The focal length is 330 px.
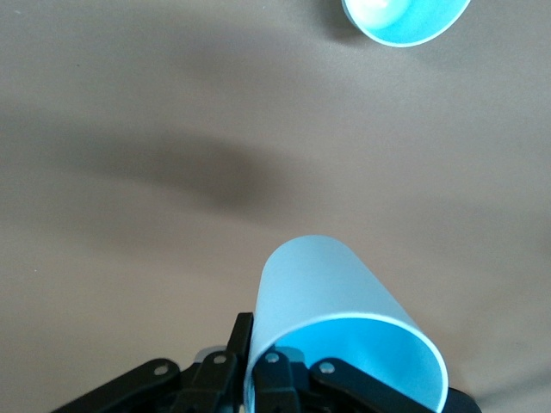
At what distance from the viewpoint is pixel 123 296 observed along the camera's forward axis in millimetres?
407

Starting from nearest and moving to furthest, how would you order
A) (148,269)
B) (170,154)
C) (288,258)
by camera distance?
1. (288,258)
2. (170,154)
3. (148,269)

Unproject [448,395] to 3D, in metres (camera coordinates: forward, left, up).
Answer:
(0.445, -0.231, -0.253)

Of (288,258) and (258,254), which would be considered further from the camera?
(258,254)

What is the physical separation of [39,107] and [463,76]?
1.249 feet

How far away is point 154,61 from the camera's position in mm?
285

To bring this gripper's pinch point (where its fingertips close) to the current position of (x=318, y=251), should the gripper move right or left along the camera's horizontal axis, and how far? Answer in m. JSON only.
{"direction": "right", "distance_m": 0.033}

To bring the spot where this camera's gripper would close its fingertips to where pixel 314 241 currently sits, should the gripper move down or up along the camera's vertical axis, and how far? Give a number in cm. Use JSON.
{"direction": "up", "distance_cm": 4.0}

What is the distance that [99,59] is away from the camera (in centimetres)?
28.6

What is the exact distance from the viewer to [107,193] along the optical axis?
1.129 ft

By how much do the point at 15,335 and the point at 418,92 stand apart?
1.883ft

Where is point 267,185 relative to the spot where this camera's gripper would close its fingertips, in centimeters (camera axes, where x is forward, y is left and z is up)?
(16.8, -0.1, 8.2)

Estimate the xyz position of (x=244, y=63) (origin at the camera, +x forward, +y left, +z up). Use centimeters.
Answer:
(28.3, 2.8, 12.3)

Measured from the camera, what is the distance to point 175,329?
1.403 feet

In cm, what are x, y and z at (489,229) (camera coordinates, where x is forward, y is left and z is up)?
(34.3, -22.0, -2.2)

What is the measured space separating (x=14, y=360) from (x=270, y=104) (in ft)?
1.676

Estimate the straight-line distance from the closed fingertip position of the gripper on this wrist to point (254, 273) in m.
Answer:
0.219

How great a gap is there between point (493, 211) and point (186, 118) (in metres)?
0.315

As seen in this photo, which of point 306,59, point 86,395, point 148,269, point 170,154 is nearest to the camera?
point 86,395

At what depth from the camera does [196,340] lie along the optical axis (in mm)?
435

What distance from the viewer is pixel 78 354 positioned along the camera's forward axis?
0.459 metres

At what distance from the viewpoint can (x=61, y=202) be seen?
0.351 m

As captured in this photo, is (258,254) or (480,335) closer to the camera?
(258,254)

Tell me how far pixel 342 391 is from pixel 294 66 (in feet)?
0.834

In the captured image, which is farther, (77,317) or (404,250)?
(77,317)

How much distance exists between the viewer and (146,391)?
0.099m

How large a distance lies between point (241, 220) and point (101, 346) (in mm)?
284
